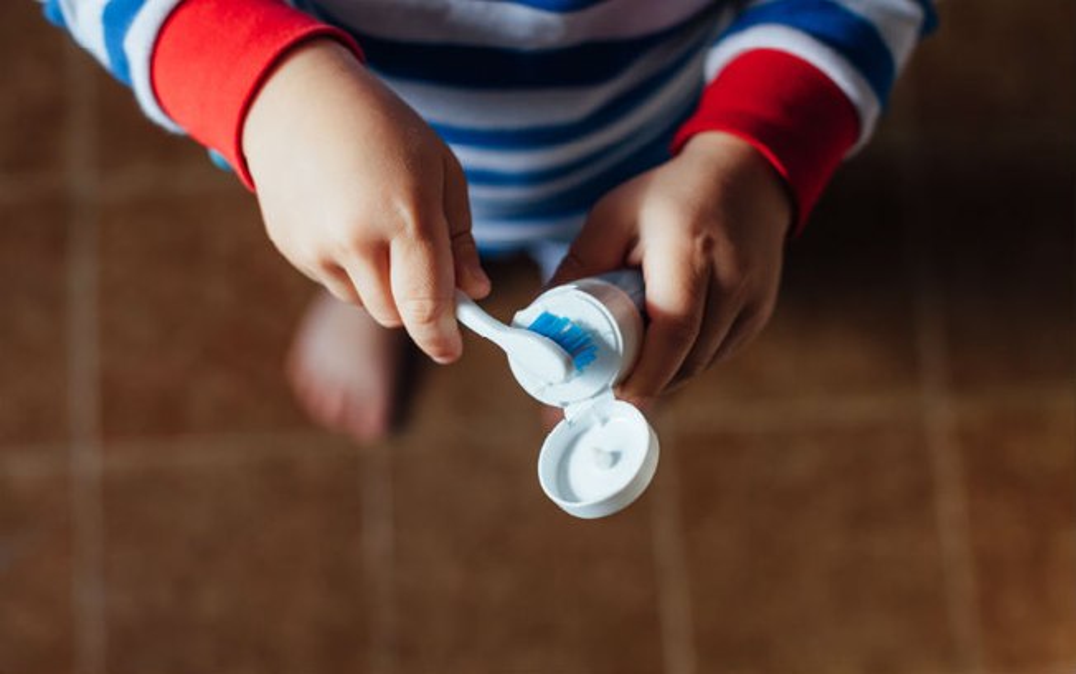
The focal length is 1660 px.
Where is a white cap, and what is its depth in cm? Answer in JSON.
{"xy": [591, 408], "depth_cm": 43.2}
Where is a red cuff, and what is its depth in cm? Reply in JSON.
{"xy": [781, 119], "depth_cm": 49.7}
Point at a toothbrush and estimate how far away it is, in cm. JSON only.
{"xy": [517, 342], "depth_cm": 42.1}
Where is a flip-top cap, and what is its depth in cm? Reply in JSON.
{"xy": [598, 458], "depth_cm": 42.8}
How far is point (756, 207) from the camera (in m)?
0.491
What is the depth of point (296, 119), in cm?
43.9
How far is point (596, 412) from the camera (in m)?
0.432
